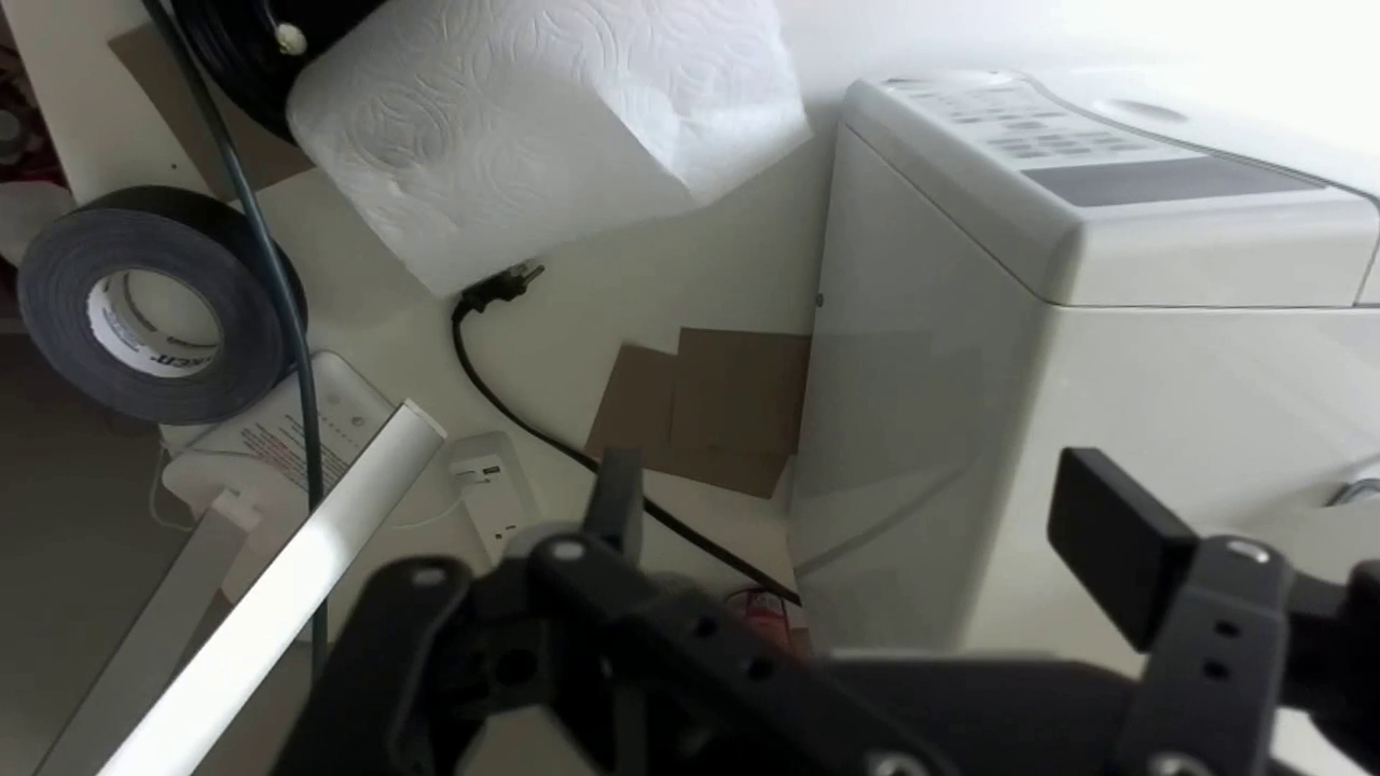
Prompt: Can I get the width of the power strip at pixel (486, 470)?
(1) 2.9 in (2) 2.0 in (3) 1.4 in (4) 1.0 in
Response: 2

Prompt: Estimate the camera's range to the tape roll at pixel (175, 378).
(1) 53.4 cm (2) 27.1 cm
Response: 1

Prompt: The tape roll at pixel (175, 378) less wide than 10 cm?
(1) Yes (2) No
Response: 2

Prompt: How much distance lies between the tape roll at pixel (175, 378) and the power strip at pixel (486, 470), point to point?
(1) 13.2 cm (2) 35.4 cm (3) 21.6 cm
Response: 3

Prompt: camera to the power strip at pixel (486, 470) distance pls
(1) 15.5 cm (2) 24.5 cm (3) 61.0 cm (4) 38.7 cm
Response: 3

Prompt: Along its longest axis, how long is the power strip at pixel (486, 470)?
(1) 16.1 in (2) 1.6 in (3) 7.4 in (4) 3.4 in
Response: 4

